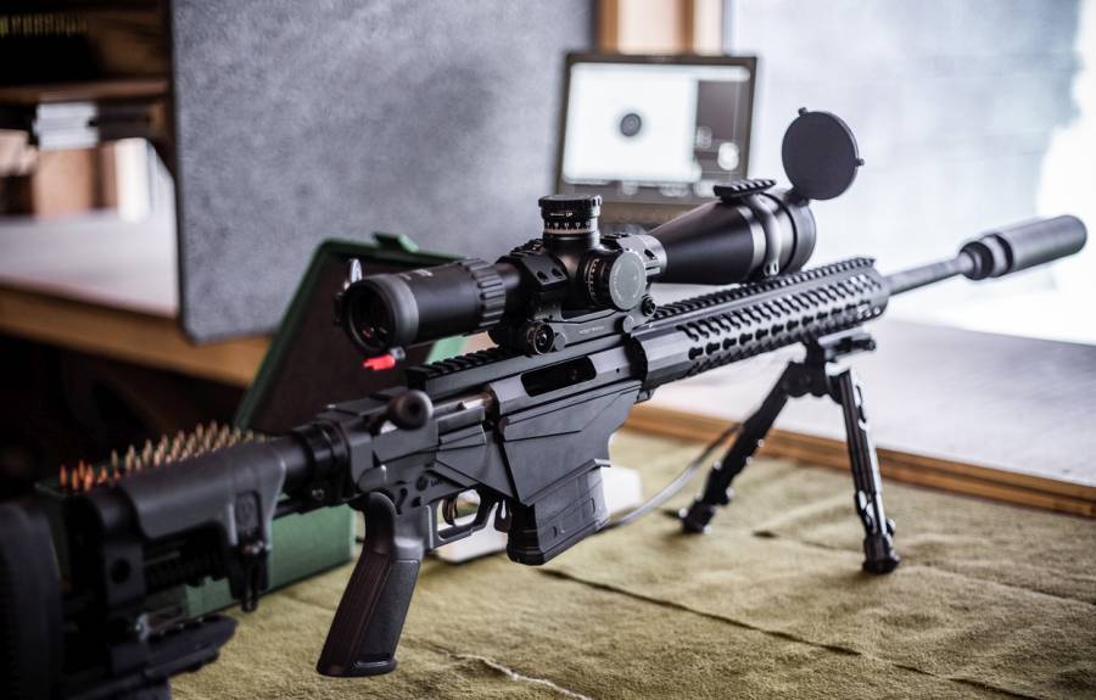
Between the pistol grip and the rifle barrel, which is nearer the lens? Reply in plain English.

Between the rifle barrel and the pistol grip, the one closer to the camera is the pistol grip.

Figure out the depth difference between the surface at (51, 313) and the closer surface at (541, 313)
Give it in mm. Reply in plain English.

From the viewpoint, the surface at (51, 313) is farther than the surface at (541, 313) by approximately 958 millimeters.

Given 2000 millimeters, is the telescopic scope nearer the camera than that?

Yes

i need the depth for the magnification ring
Give it in mm. Reply in plain English.

The depth at the magnification ring is 1091 millimeters.

Taking depth into account, what's the distance between the telescopic scope near (611, 259) and the pistol grip near (376, 593) in mm? Reply in plain English.

The telescopic scope near (611, 259) and the pistol grip near (376, 593) are 243 millimeters apart.

Pick the nearer of the surface at (56, 45) and the surface at (302, 455). Reply in plain English.

Comparing the surface at (56, 45) and the surface at (302, 455), the smaller distance from the camera belongs to the surface at (302, 455).

